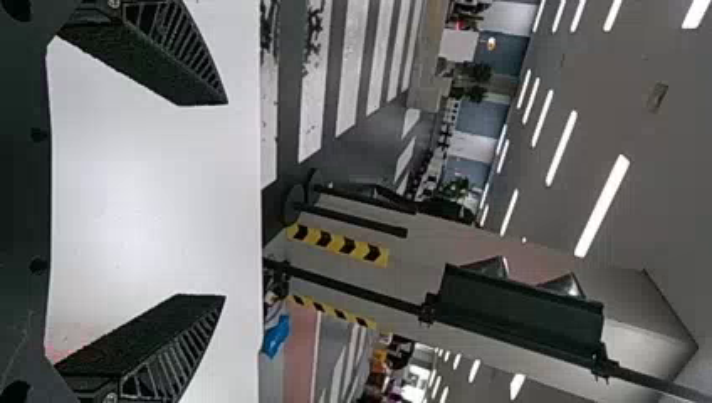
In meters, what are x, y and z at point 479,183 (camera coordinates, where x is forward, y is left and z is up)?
(15.122, -5.118, 0.662)

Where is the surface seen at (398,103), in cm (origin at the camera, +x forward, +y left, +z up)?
(582.3, -68.1, 154.5)

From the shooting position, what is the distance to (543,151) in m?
7.137

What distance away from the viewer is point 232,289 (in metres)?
0.703

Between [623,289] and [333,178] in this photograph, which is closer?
[623,289]

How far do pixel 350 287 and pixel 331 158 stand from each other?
1763mm

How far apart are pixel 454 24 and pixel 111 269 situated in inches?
360.34

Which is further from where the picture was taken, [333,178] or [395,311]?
[333,178]

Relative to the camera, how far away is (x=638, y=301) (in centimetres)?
244.4

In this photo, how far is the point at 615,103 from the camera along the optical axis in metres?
4.206

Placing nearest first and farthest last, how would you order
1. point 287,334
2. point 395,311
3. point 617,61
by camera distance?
1. point 395,311
2. point 287,334
3. point 617,61

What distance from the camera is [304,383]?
14.535 feet

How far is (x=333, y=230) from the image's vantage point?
279.5cm

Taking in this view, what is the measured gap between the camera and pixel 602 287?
253.9cm

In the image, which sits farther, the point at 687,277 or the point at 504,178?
the point at 504,178

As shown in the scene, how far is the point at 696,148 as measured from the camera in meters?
2.577

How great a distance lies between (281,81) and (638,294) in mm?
2797

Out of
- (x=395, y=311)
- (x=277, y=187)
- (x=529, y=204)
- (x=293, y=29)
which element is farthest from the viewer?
(x=529, y=204)

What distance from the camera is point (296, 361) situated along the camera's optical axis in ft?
12.727

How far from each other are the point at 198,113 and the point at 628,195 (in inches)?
155.37

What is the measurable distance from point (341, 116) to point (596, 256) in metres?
2.929

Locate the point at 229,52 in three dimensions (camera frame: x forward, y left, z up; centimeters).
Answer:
(52.3, 18.3, 21.2)

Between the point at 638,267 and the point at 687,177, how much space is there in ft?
2.561
